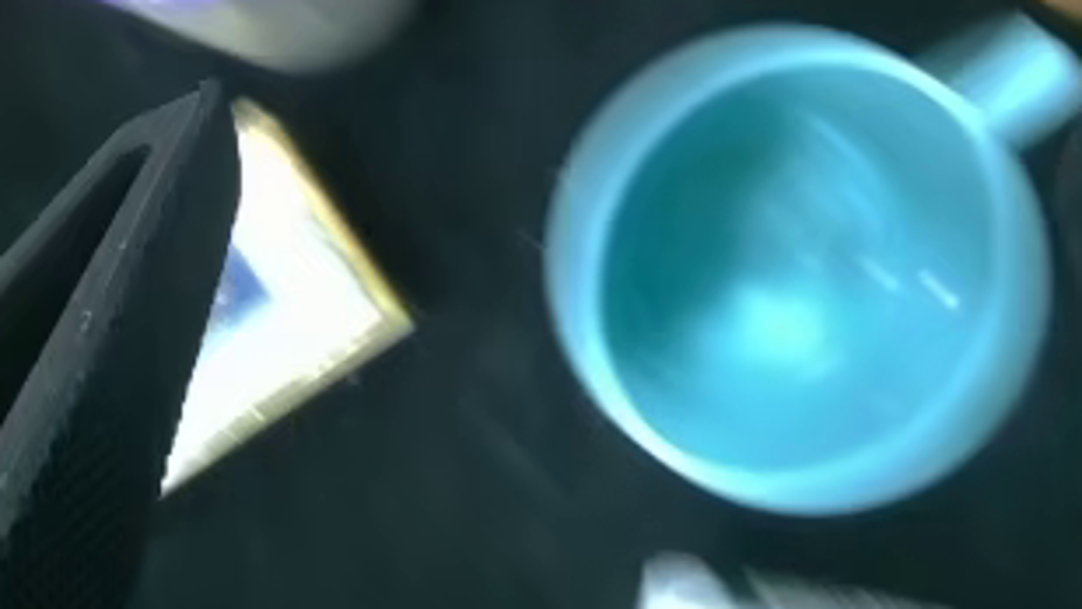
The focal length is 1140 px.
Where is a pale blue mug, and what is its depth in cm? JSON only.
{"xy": [800, 264], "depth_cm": 22.2}
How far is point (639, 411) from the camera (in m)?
0.193
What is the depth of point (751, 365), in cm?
21.7
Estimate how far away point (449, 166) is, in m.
0.289
